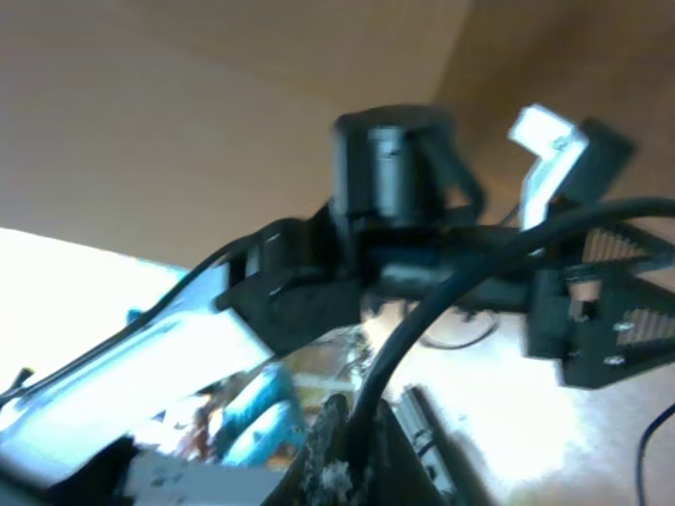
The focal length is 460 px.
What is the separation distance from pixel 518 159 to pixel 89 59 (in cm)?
65.5

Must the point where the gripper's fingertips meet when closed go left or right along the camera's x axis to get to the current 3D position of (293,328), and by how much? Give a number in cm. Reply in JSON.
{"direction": "left", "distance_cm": 3.1}

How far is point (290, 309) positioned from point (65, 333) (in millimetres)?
2477

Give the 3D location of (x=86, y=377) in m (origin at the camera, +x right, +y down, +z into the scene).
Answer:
(-0.157, 0.078, 0.296)

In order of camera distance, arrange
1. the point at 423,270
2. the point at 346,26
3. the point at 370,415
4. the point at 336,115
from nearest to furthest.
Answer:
the point at 370,415
the point at 423,270
the point at 346,26
the point at 336,115

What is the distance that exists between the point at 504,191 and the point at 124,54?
610 millimetres

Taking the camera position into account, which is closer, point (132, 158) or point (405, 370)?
point (405, 370)

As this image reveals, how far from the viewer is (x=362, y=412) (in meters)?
0.084

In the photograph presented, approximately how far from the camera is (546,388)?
44.2 centimetres

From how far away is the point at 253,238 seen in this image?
0.313m

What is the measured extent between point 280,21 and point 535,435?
687 mm

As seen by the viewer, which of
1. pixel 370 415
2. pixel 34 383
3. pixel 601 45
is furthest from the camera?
pixel 601 45

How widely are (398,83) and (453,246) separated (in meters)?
0.602

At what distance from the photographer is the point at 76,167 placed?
78.5 centimetres

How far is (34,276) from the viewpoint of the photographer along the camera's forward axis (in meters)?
2.225

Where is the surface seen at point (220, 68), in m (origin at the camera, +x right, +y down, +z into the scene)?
(-0.189, -0.301, 0.751)

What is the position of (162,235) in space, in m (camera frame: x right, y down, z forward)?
(-0.320, -0.032, 0.859)

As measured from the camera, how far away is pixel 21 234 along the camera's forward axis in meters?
0.818

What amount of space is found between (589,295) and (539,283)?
2.5 cm

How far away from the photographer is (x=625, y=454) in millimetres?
351

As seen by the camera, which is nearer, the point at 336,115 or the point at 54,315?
the point at 336,115

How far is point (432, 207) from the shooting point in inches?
10.42

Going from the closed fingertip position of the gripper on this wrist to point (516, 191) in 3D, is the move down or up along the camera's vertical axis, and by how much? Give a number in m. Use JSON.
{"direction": "up", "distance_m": 0.110}

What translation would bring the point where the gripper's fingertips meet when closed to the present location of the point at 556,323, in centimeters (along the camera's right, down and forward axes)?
(11.1, 0.3, 14.0)

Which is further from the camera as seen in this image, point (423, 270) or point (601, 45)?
point (601, 45)

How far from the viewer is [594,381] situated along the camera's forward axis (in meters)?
0.227

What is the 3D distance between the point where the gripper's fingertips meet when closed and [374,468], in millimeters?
30
